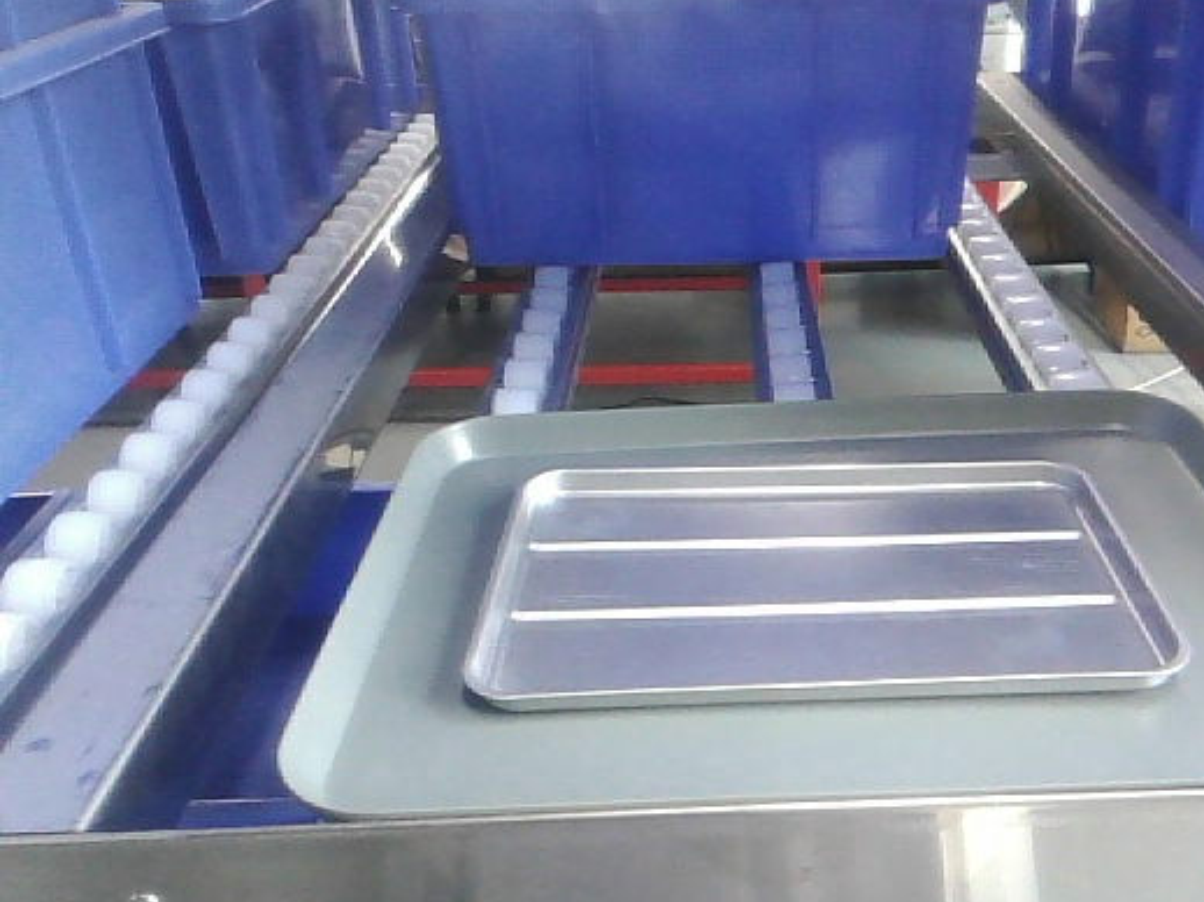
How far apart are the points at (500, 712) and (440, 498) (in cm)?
15.5
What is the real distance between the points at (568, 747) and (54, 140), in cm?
41.2
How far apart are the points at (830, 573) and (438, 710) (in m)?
0.150
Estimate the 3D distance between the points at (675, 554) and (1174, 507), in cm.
20.8
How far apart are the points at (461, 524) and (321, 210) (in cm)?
48.8
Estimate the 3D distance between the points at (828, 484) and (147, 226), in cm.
42.7
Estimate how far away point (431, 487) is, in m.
0.495
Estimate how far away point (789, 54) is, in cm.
69.0
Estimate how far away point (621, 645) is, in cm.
39.4
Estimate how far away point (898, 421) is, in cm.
52.8
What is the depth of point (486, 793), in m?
0.340
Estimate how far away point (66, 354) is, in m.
0.550
